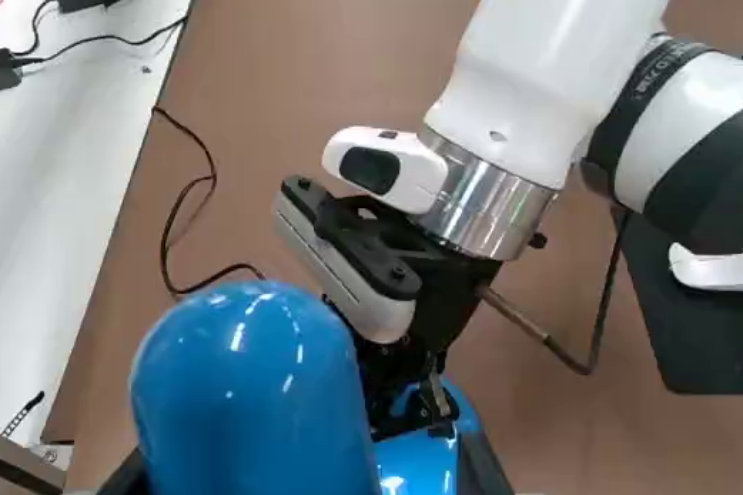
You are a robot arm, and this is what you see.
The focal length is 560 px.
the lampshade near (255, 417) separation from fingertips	5.3 cm.
